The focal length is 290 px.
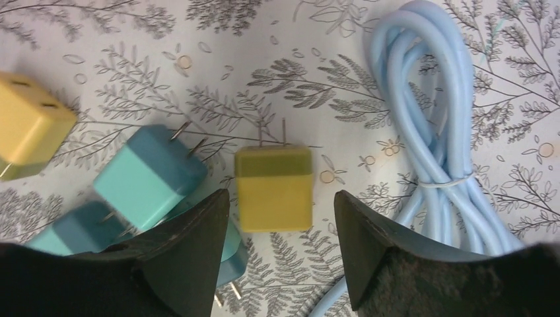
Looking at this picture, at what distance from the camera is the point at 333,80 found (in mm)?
166

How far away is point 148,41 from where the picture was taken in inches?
6.39

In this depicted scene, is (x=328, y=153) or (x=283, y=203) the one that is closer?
(x=283, y=203)

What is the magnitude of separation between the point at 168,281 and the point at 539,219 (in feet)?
0.724

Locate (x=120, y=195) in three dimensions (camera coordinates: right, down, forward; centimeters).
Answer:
(-8.6, 1.8, 15.0)

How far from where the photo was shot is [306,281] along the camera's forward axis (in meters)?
0.186

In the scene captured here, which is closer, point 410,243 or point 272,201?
point 410,243

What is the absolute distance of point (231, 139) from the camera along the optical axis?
0.171 metres

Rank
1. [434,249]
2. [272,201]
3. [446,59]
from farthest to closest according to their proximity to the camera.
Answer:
1. [272,201]
2. [446,59]
3. [434,249]

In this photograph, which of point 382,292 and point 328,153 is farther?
point 328,153

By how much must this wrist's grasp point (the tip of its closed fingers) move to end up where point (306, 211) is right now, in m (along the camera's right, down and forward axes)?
(0.013, 0.008, 0.003)

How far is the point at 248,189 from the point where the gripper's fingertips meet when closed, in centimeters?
1.7

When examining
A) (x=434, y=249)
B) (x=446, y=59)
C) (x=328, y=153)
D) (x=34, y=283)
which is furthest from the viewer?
(x=328, y=153)

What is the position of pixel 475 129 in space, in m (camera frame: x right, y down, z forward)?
(0.116, -0.019, 0.171)

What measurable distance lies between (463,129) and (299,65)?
92mm

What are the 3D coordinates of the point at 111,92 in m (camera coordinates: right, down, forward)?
(-0.100, -0.041, 0.167)

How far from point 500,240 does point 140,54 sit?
0.749 feet

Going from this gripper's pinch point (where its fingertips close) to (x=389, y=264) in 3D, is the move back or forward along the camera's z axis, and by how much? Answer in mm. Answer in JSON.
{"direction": "back", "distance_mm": 78}

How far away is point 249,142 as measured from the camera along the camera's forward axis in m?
0.172

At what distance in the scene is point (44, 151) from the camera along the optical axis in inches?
6.22

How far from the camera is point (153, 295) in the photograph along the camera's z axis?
0.063 m

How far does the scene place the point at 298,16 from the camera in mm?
161

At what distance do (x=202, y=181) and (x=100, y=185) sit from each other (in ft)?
0.176

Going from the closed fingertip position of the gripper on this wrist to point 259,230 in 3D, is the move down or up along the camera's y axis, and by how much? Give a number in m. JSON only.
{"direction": "down", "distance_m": 0.019}

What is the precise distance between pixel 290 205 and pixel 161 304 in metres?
0.091

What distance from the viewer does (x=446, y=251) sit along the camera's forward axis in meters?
0.072

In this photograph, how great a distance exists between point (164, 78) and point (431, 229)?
0.575ft
